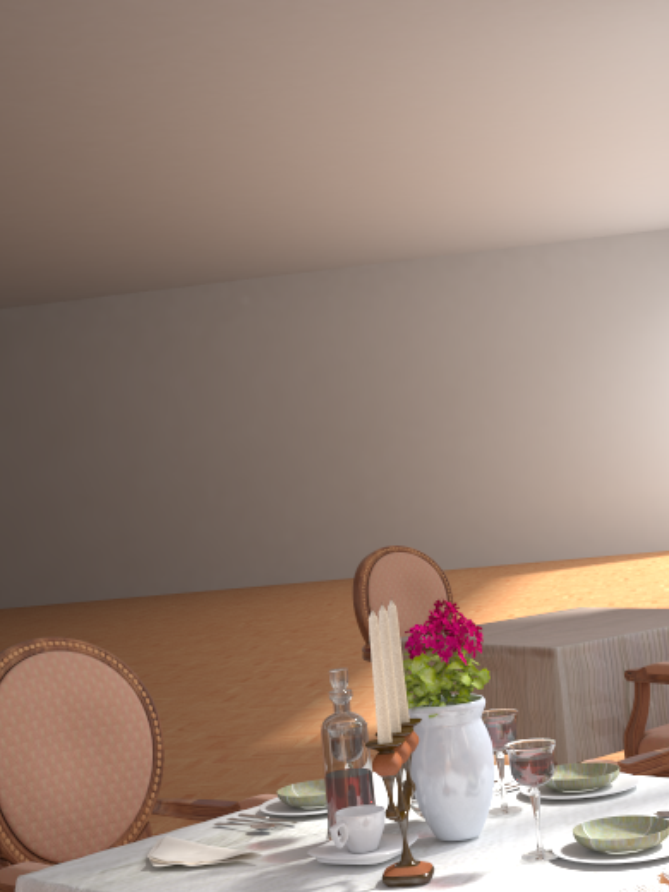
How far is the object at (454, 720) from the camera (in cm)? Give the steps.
Opposite edges: (441, 599), (458, 841)
Actual size ≈ 30.9 cm
Size in the image = √((458 − 441)² + (841 − 599)²) = 243 px
Focal length ≈ 1520 px
Distance from the camera = focal length × actual size ÷ size in the image = 1520 × 30.9 ÷ 243 = 193.3 cm
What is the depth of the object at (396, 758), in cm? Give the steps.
Opposite edges: (387, 603), (410, 886)
Actual size ≈ 32.9 cm
Size in the image = √((410 − 387)² + (886 − 603)²) = 284 px
Distance from the camera = focal length × actual size ÷ size in the image = 1520 × 32.9 ÷ 284 = 176.1 cm
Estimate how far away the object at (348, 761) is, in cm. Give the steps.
Opposite edges: (344, 669), (356, 853)
Actual size ≈ 24.1 cm
Size in the image = √((356 − 344)² + (853 − 669)²) = 184 px
Distance from the camera = focal length × actual size ÷ size in the image = 1520 × 24.1 ÷ 184 = 199.1 cm
